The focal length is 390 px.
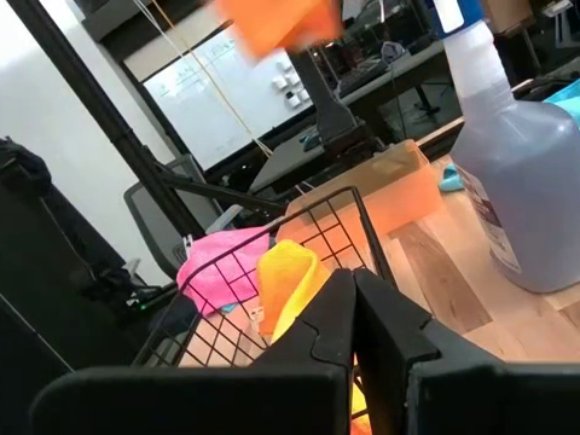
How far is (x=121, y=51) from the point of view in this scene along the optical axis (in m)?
3.566

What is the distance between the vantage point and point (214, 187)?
2.600 ft

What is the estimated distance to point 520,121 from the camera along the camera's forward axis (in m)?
0.284

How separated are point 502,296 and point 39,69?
3444mm

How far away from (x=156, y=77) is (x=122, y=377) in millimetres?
3917

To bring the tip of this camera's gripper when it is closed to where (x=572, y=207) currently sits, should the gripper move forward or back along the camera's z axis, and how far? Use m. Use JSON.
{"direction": "forward", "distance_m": 0.167}

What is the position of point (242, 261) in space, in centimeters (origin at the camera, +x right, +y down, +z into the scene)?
(-8.2, 7.7, 69.5)

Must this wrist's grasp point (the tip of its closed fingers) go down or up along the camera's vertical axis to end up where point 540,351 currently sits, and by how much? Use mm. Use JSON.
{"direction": "down", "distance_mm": 77}

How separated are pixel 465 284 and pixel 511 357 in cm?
10.4

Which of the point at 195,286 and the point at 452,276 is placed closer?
the point at 452,276

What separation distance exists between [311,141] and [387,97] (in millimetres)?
268

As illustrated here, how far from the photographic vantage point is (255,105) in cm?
360.3

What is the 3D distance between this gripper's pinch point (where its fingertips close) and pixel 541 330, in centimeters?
25.2

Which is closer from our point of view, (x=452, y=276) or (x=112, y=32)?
(x=452, y=276)

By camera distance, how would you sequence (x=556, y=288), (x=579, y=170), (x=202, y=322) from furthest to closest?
(x=202, y=322)
(x=556, y=288)
(x=579, y=170)

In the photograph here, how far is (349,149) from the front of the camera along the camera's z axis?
703 mm

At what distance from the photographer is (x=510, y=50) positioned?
8.124ft

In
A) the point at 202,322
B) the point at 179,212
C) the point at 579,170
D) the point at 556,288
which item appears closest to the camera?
the point at 579,170

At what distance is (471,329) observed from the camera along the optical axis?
0.322 metres

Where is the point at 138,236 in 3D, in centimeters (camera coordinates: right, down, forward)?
(-115.0, 14.3, 308.3)

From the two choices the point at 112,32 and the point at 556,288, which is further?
the point at 112,32

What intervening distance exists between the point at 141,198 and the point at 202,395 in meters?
2.185

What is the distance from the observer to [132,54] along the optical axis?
357.1cm

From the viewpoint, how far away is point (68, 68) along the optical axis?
0.694 m

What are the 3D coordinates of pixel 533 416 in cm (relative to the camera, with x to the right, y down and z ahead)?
(2.2, 1.8, 3.4)

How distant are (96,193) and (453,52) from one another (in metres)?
3.096

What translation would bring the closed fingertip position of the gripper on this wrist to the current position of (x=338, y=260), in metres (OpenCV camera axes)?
(0.053, 0.043, 0.455)
